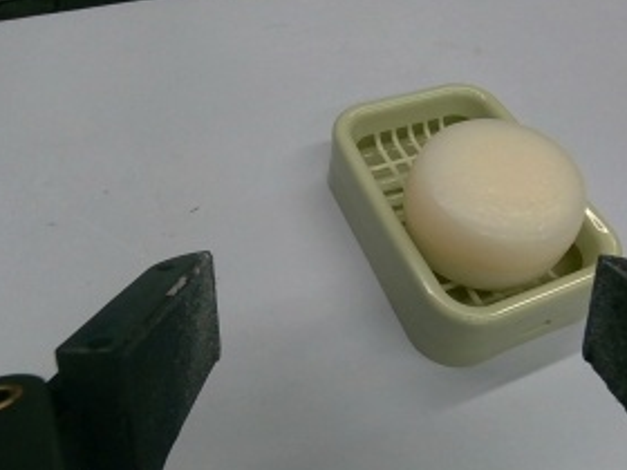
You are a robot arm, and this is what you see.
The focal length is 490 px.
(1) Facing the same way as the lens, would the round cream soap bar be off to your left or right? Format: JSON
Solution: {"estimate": "right"}
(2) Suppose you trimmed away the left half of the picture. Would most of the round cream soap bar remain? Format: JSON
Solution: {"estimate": "yes"}
